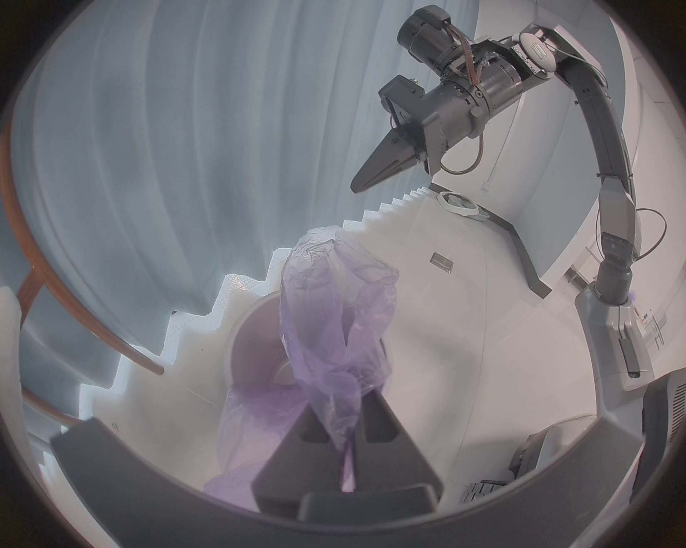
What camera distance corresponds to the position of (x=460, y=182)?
1654 mm

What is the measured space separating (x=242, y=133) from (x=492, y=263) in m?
1.360

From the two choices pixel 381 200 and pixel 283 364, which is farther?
pixel 381 200

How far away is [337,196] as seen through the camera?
0.717 metres

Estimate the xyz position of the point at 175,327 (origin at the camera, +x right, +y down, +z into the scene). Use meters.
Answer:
(-0.490, 0.156, 0.420)

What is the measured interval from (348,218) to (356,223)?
0.347ft

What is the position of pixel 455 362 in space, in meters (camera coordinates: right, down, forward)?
(0.359, 0.280, 0.500)

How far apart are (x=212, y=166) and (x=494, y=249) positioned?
64.60 inches

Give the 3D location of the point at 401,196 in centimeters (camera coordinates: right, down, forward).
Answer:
(44.4, -59.0, 130.0)

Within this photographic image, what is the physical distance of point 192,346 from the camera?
403 mm

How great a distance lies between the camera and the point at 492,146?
4.181 ft

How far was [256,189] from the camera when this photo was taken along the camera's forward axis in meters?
0.371

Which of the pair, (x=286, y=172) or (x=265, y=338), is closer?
(x=265, y=338)

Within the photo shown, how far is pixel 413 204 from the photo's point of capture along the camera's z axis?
1370 mm

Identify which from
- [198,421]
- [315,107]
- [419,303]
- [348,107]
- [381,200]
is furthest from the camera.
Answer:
[381,200]

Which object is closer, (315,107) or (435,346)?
(315,107)

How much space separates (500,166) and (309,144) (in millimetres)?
2040

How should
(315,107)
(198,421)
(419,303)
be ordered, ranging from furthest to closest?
1. (419,303)
2. (315,107)
3. (198,421)

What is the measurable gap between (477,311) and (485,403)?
38.0cm

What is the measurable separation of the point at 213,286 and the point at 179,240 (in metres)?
0.193

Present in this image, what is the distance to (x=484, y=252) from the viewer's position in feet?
3.480

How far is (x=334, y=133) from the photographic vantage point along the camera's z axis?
1.654 feet

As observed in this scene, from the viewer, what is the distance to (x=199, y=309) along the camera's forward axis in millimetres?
411
